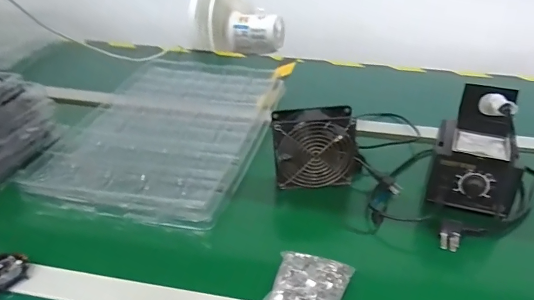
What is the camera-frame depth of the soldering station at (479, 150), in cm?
55.0
